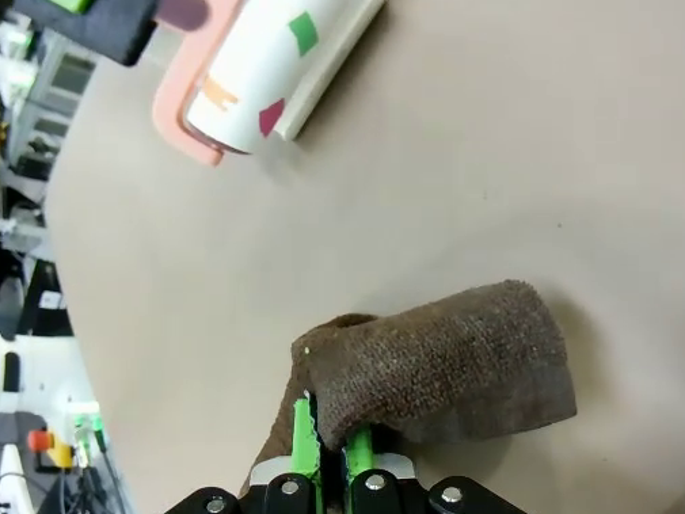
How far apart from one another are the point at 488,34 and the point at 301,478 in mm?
218

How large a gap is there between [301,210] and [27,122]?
1815 millimetres

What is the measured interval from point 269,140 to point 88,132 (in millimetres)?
383

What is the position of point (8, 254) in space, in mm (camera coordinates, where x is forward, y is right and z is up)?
(2009, -1593, 32)

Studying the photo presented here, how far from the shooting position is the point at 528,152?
0.20 m

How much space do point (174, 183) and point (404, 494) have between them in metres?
0.35

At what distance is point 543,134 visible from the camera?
0.660 feet

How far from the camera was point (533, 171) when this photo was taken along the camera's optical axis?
20.2 centimetres

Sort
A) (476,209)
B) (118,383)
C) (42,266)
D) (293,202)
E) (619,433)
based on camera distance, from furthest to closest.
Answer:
(42,266)
(118,383)
(293,202)
(476,209)
(619,433)

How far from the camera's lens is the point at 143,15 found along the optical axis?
8.83 inches

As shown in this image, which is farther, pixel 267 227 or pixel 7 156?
pixel 7 156

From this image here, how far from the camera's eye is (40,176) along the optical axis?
1.78m

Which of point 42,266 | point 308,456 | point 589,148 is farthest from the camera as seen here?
point 42,266

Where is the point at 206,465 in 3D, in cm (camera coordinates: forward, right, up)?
(30.9, -9.2, -14.2)

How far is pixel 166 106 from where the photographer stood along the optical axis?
25.0cm

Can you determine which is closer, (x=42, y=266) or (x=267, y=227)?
(x=267, y=227)

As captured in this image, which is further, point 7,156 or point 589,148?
point 7,156

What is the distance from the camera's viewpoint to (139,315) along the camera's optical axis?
0.40 metres

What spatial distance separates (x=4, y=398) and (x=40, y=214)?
1.70 m

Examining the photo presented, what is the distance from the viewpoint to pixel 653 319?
6.31 inches

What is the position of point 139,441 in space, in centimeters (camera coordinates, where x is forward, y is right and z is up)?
(37.4, -17.1, -15.5)

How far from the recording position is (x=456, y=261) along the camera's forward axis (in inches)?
8.63

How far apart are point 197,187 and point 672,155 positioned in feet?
1.04
